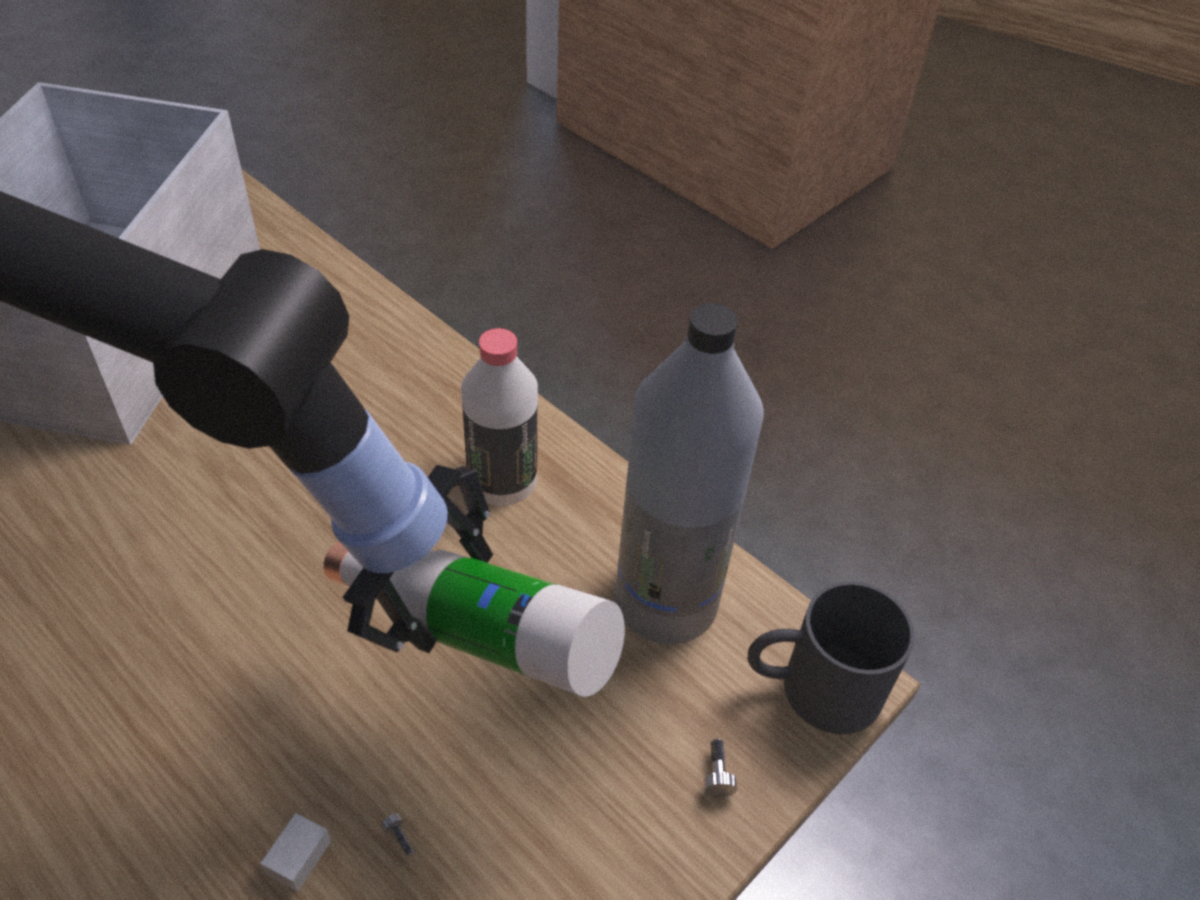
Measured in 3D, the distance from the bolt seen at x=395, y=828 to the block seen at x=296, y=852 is 67 mm.
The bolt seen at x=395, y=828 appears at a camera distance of 749 mm.
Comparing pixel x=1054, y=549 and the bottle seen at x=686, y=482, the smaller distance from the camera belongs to the bottle seen at x=686, y=482.
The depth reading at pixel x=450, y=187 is 2486 mm.
